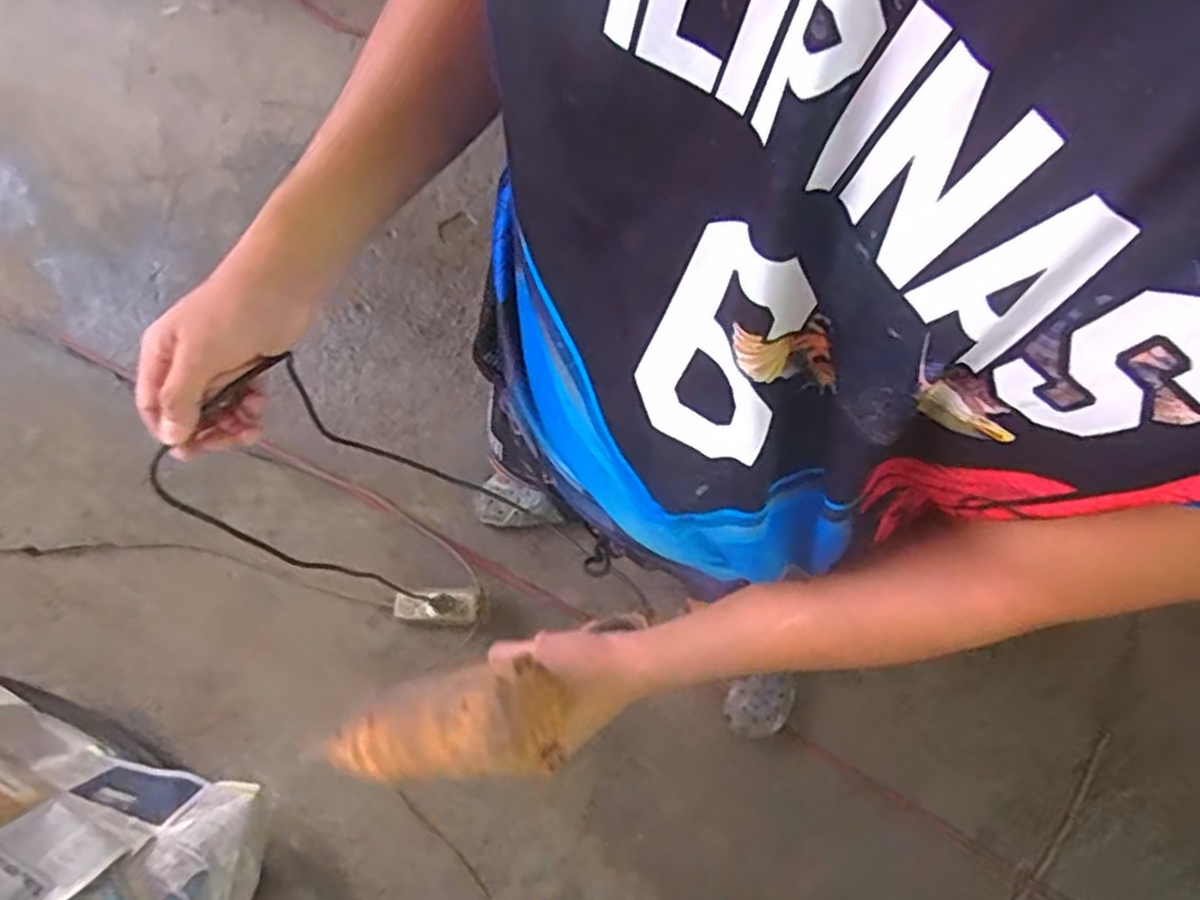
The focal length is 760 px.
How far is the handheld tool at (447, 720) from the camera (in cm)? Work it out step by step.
Opposite edges: (326, 740), (565, 727)
Actual size across the view ≈ 15.7 cm
Apparent size = √((565 − 326)² + (740 − 727)²) = 239 px
Depth = focal length × actual size / apparent size = 760 × 15.7 / 239 = 49.9 cm
